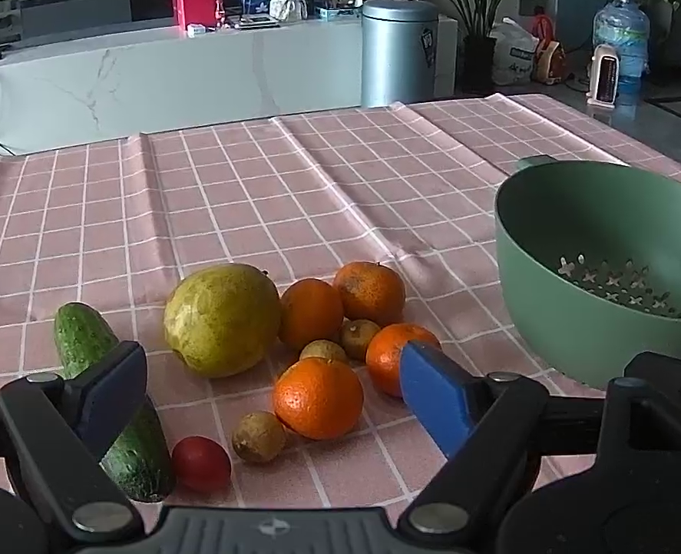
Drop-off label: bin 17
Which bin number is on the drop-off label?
The drop-off label says bin 17.
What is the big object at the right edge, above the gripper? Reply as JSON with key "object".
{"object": "green colander"}
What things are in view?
In view are a cucumber, a large yellow-green fruit, several orange citrus fruits, small brown round items, a small red round fruit, a green colander, a checked tablecloth, a metal bin and a water bottle.
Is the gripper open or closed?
The gripper is open.
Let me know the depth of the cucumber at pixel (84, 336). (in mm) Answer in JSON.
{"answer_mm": 296}
